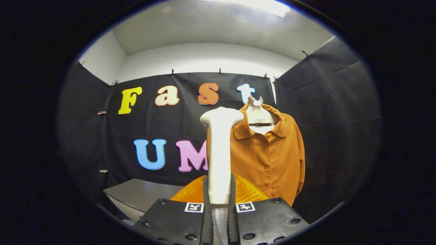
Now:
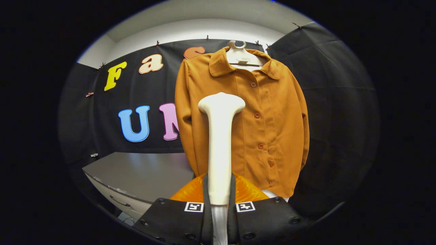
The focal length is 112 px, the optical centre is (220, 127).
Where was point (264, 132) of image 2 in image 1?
[270, 177]
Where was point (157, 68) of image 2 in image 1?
[173, 103]
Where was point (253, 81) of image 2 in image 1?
[266, 142]
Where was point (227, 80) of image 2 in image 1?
[246, 142]
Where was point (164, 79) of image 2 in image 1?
[180, 115]
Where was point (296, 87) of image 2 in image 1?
[298, 136]
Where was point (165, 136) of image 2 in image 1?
[180, 168]
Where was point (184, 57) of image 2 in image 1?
[199, 93]
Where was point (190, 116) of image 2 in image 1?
hidden
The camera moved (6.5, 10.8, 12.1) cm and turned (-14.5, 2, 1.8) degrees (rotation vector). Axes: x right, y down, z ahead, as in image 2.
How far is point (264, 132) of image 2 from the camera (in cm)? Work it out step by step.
In image 1: (270, 177)
Lens distortion: too large to triangulate
Depth by eye: about 30.0 cm
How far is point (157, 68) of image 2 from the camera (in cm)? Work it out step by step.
In image 1: (173, 103)
Lens distortion: too large to triangulate
Depth by eye: about 71.6 cm
